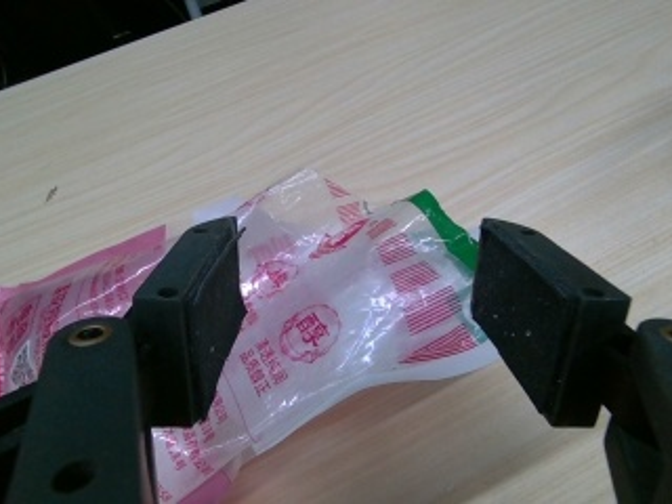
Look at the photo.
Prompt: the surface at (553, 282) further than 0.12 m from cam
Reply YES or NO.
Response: NO.

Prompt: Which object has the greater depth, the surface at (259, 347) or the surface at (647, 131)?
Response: The surface at (647, 131).

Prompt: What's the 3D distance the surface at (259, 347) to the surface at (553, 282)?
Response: 0.091 m.

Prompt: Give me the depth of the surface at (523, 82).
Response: 0.303 m.

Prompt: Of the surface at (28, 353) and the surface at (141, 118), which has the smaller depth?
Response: The surface at (28, 353).

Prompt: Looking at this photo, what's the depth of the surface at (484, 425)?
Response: 0.169 m.

